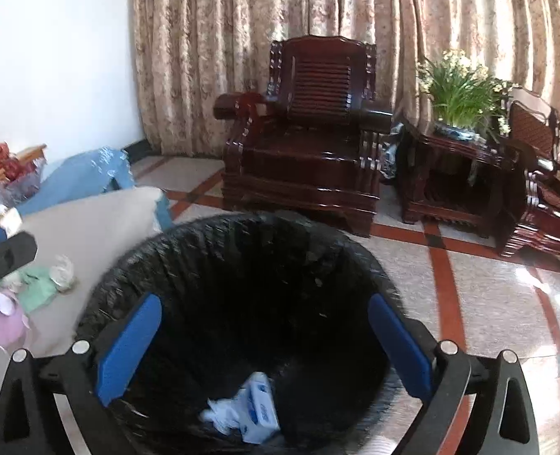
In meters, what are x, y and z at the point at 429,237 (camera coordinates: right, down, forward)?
(0.774, 0.053, 1.148)

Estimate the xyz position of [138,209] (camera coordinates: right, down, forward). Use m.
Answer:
(-0.279, -0.035, 0.449)

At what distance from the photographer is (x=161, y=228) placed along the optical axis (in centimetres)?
57.5

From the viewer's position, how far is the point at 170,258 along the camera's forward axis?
1.039 ft

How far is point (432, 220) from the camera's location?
1.284 metres

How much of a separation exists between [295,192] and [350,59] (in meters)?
0.977

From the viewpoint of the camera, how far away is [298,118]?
4.990 ft

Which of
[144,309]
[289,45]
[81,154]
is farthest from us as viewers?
[289,45]

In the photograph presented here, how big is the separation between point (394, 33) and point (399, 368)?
6.116 feet

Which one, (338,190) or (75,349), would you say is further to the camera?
(338,190)

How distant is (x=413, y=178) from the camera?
1.163m

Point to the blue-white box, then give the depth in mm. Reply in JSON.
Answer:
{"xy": [259, 409], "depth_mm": 307}

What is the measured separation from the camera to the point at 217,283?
1.180ft

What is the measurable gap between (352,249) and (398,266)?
2.708ft

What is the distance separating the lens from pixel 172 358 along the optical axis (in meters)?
0.318

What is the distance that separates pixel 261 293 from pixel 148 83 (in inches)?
97.32

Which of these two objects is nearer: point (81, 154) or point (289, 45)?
point (81, 154)

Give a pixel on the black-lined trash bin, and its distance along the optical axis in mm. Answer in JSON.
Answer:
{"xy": [148, 259], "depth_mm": 293}

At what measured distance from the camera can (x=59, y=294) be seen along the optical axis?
24.2 cm
